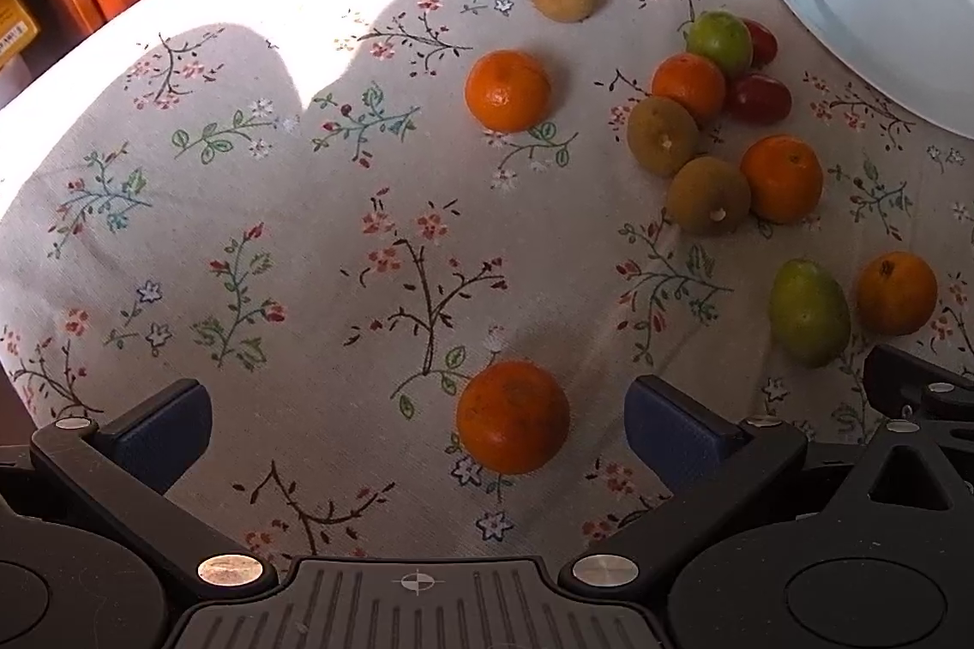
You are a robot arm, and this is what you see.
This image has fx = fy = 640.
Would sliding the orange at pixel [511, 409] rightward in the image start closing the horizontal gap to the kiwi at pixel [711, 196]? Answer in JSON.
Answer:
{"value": "yes"}
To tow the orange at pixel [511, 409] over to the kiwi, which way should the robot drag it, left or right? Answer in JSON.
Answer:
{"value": "right"}
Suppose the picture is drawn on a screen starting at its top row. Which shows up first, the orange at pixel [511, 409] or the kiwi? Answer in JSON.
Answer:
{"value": "the kiwi"}
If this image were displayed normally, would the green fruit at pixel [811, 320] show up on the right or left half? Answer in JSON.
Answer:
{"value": "right"}
